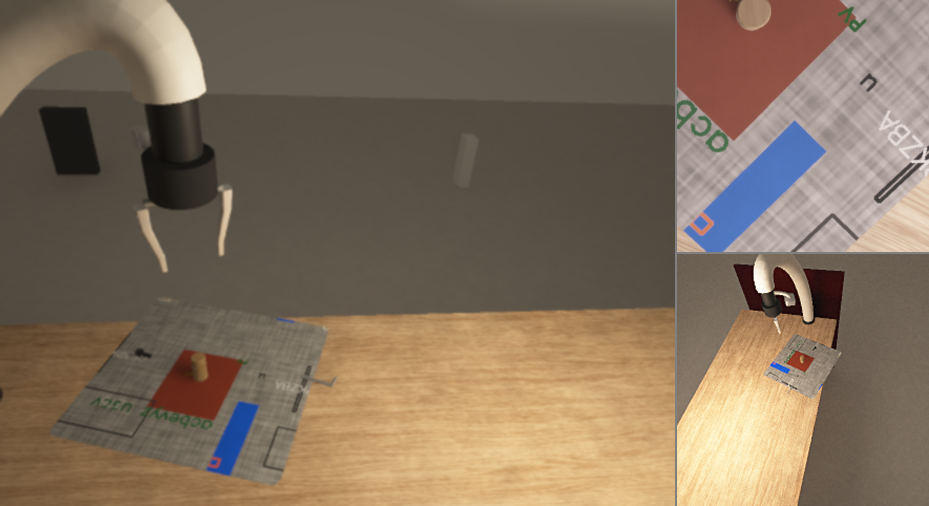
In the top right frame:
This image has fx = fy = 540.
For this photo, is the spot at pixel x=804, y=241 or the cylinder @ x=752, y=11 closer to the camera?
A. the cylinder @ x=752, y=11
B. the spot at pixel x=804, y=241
A
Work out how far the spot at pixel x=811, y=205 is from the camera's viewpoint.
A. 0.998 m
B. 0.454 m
B
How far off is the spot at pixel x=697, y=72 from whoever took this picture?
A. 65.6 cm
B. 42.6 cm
B
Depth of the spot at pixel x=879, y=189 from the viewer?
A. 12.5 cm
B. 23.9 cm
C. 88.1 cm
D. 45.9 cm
D
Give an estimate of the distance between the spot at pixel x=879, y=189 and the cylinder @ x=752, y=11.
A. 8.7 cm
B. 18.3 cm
B
